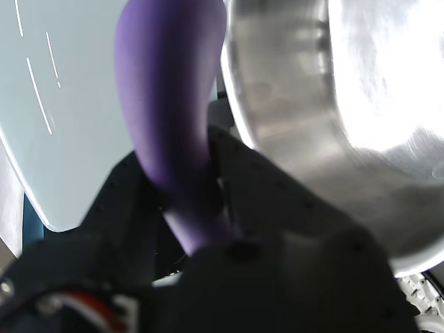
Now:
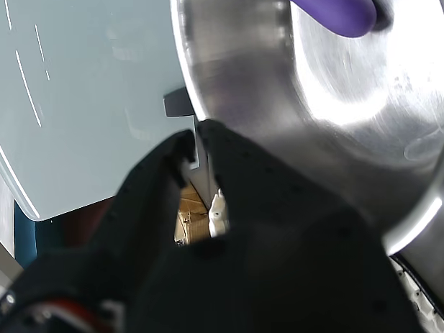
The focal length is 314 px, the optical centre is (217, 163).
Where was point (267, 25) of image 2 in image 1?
[306, 52]
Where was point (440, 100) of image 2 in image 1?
out of view
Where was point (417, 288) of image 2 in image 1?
[437, 295]
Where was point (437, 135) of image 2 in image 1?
out of view
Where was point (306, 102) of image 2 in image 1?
[342, 124]
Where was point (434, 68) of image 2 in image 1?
out of view
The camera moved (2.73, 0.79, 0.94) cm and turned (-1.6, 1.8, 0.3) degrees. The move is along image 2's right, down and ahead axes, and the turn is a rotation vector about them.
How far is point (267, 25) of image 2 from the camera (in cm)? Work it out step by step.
In image 1: (306, 52)
Lens distortion: too large to triangulate
Depth by eye ≈ 22.4 cm
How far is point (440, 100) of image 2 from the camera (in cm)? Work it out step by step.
In image 1: out of view, so can't triangulate
Depth by eye ≈ 14.5 cm
